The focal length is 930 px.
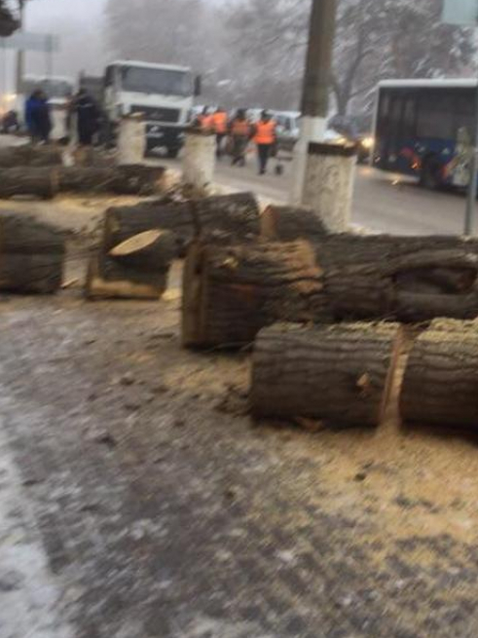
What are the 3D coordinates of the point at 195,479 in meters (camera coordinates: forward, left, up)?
(4.45, 0.20, -0.75)

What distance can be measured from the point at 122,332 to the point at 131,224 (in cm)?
171

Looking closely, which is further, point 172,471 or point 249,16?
point 249,16

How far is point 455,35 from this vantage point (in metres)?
45.5

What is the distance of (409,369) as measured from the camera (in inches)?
198

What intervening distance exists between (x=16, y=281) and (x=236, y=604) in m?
5.31

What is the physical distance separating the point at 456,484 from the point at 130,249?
167 inches

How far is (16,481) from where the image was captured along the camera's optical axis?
432cm

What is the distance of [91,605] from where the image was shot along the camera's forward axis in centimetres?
332

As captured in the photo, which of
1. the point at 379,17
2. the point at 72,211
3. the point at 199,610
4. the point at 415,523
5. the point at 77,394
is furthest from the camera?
the point at 379,17

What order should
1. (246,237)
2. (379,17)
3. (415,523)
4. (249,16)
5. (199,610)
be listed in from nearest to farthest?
(199,610) < (415,523) < (246,237) < (379,17) < (249,16)

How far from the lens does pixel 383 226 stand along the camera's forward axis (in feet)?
48.8

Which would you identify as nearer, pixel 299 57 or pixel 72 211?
pixel 72 211

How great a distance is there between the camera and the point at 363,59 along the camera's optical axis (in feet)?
174

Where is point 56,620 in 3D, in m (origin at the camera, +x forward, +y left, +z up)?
(3.21, 0.61, -1.00)

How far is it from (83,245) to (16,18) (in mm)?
9448

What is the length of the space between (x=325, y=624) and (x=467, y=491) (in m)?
1.39

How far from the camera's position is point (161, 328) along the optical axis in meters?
7.20

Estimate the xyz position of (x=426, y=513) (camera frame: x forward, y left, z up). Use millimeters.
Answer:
(4139, -823, -849)

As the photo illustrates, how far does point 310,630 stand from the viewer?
3.21 meters

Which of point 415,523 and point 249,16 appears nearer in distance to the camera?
point 415,523

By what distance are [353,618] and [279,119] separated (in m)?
32.6

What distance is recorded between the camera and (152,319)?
7499 mm
